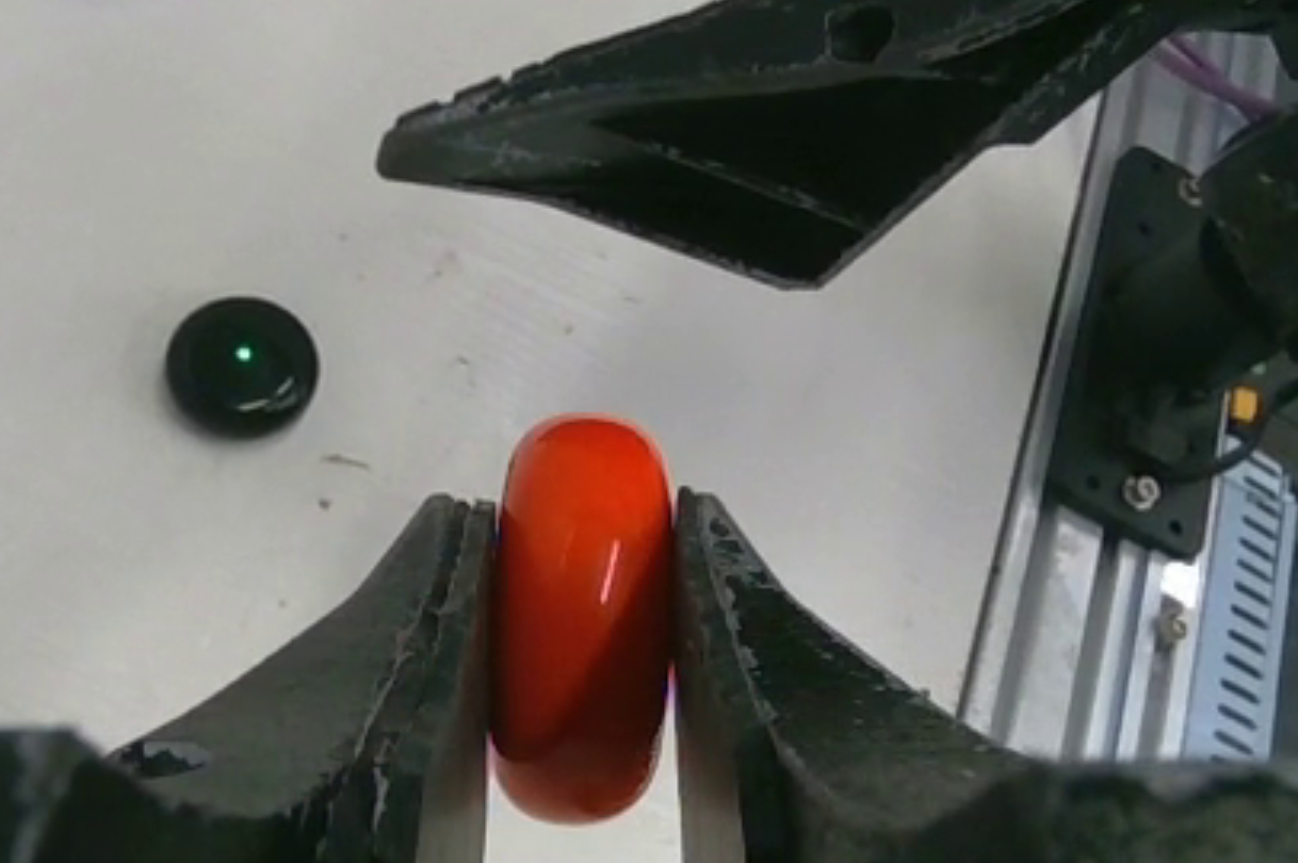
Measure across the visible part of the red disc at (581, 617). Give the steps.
Actual size: about 4.6 cm
Endpoints: (576, 823), (587, 417)
Size in pixels = sqrt((587 - 576)^2 + (823 - 417)^2) = 406 px
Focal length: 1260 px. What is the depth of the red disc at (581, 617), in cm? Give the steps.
Depth = focal length * actual size / size in pixels = 1260 * 4.6 / 406 = 14.3 cm
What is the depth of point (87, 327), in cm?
41.0
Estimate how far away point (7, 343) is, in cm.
40.0
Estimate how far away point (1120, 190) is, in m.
0.572
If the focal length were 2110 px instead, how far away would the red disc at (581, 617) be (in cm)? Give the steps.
Depth = focal length * actual size / size in pixels = 2110 * 4.6 / 406 = 23.9 cm
